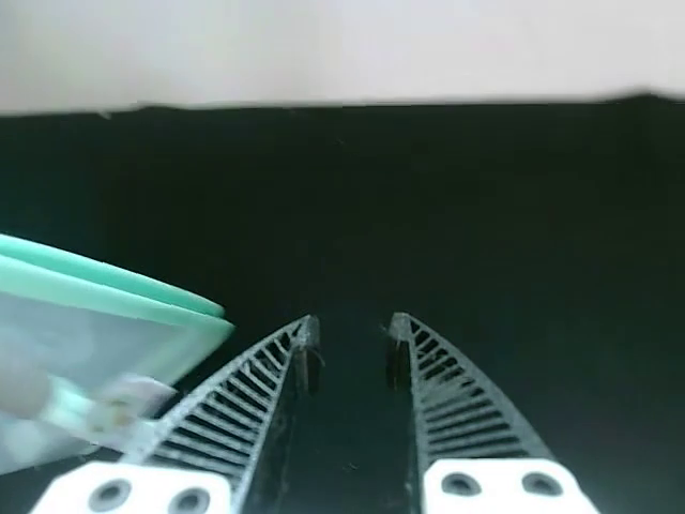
Query: Checking: how far is the surface at column 597, row 485 from my camera right now?
Result: 9.7 inches
Query: the camera and the surface at column 322, row 300 more than 6.1 inches apart?
Result: yes
Query: Compute the norm of the vector from the surface at column 471, row 20 to the surface at column 597, row 485.
Result: 11.3 inches
Query: How far is the surface at column 322, row 300 away from the surface at column 297, row 84?
Result: 6.9 inches
